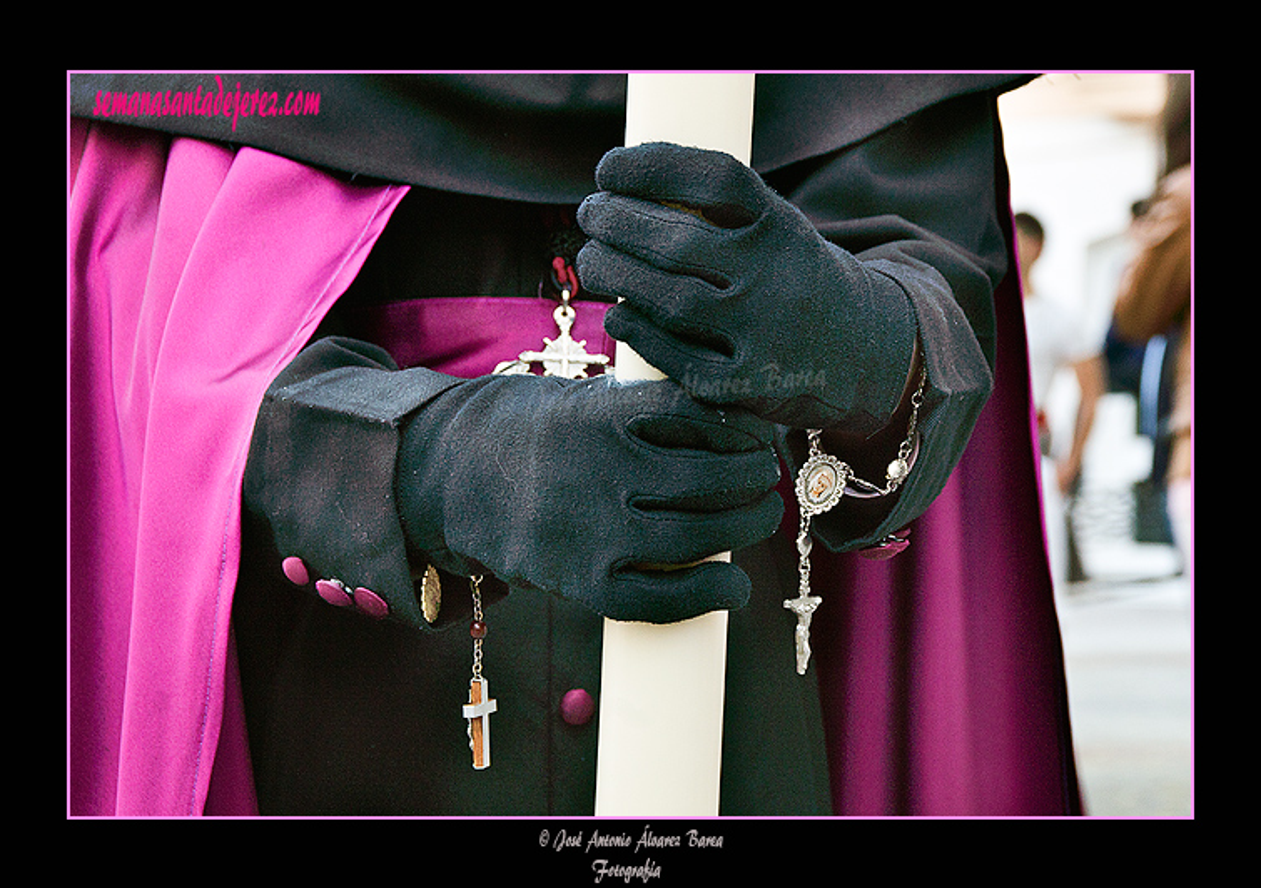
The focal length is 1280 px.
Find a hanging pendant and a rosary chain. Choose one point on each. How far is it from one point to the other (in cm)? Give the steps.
Hanging pendant: at (810, 504), depth ≈ 60.2 cm
Rosary chain: at (476, 620), depth ≈ 59.8 cm
Difference in the image plane ≈ 16.5 cm
Depth difference = 60.2 − 59.8 = 0.4 cm
Total distance = √(difference in the image plane² + depth difference²) = √(16.5² + 0.4²) = 16.5 cm
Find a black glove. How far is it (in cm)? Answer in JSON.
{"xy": [590, 489], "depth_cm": 52.0}
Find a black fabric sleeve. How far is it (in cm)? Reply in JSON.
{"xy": [939, 274], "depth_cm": 62.5}
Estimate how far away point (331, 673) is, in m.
0.65
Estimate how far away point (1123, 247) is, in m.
0.76
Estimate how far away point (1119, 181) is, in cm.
75.7
